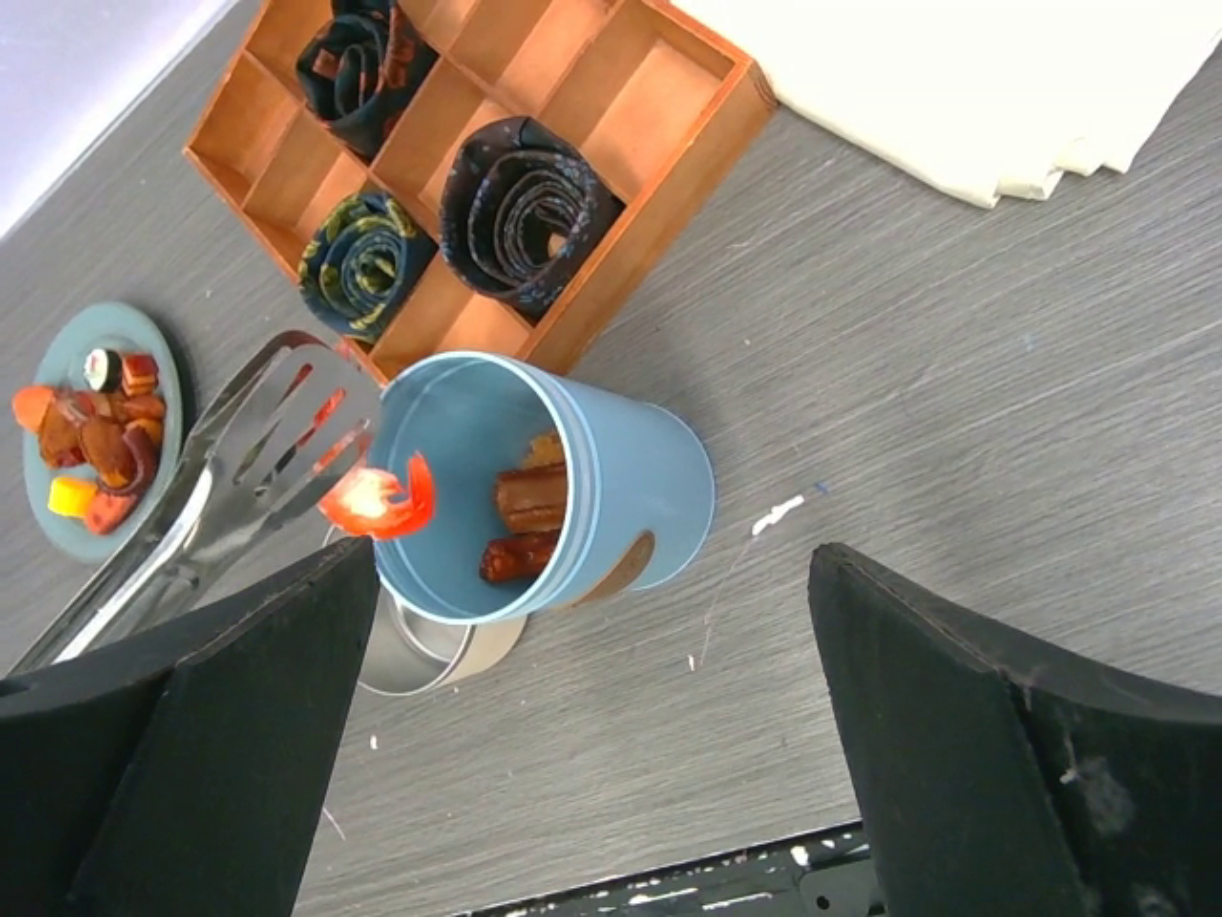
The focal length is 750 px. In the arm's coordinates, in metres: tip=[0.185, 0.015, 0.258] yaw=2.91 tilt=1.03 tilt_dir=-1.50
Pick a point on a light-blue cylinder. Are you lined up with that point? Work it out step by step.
Light-blue cylinder: pixel (468, 409)
Where the gripper would land, going straight down: (824, 542)
Error right in the image ≈ -0.133 m
Error up in the image ≈ 0.060 m
Image right, in the arm's axes = (cos(yaw), sin(yaw)) = (cos(2.91), sin(2.91)) = (-0.973, 0.230)
Image up, in the arm's axes = (-sin(yaw), cos(yaw)) = (-0.230, -0.973)
Move = error right · image right + error up · image up = -0.133 · (-0.973, 0.230) + 0.060 · (-0.230, -0.973) = (0.116, -0.089) m
Target = tip + move = (0.185, 0.015) + (0.116, -0.089) = (0.301, -0.074) m
Length of the move = √(0.116² + (-0.089)²) = 0.146 m
Lined up (within 0.02 m)? 0.146 ≥ 0.02, so no
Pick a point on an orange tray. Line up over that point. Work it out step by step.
Orange tray: pixel (646, 90)
Where the gripper would land, going straight down: (824, 542)
Error right in the image ≈ -0.089 m
Error up in the image ≈ 0.256 m
Image right, in the arm's axes = (cos(yaw), sin(yaw)) = (cos(2.91), sin(2.91)) = (-0.973, 0.230)
Image up, in the arm's axes = (-sin(yaw), cos(yaw)) = (-0.230, -0.973)
Move = error right · image right + error up · image up = -0.089 · (-0.973, 0.230) + 0.256 · (-0.230, -0.973) = (0.028, -0.270) m
Target = tip + move = (0.185, 0.015) + (0.028, -0.270) = (0.213, -0.255) m
Length of the move = √(0.028² + (-0.270)²) = 0.271 m
Lined up before moving (within 0.02 m)? 0.271 ≥ 0.02, so no
